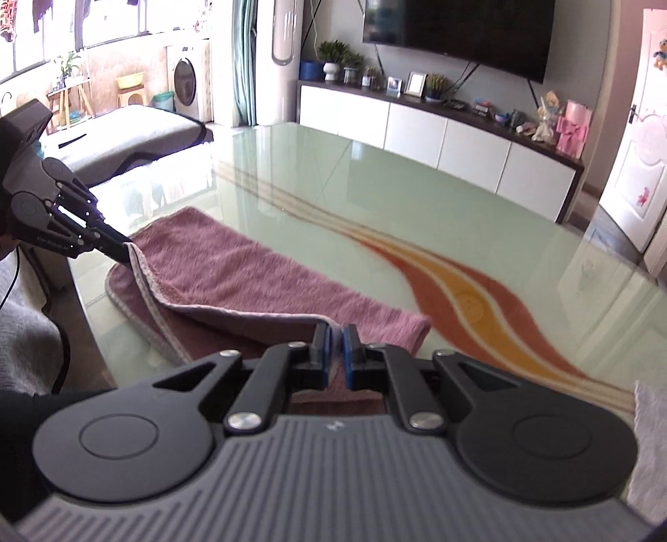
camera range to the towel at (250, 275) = 1 foot
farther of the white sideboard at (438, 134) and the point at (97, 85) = the point at (97, 85)
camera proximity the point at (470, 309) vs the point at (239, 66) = the point at (470, 309)
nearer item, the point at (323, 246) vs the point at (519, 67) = the point at (323, 246)
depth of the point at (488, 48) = 4 feet
